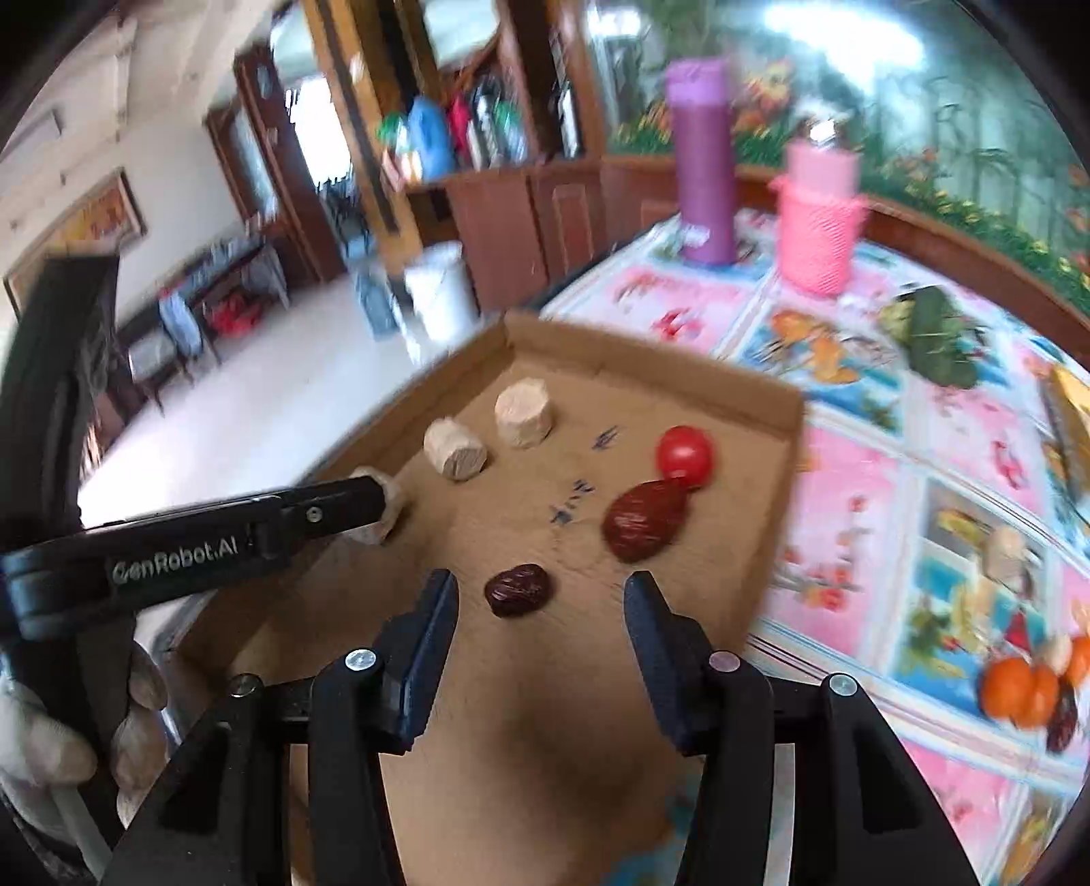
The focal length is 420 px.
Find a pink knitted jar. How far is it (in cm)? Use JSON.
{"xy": [819, 229], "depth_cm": 25.5}
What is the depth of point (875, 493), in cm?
17.1
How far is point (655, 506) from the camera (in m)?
0.166
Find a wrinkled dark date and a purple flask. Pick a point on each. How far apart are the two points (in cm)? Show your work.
Wrinkled dark date: at (524, 589), depth ≈ 16.0 cm
Purple flask: at (709, 158), depth ≈ 28.1 cm
Difference in the image plane ≈ 37.0 cm
Depth difference = 28.1 - 16.0 = 12.1 cm
Total distance = sqrt(difference in the image plane^2 + depth difference^2) = sqrt(37.0^2 + 12.1^2) = 38.9 cm
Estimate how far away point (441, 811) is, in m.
0.117
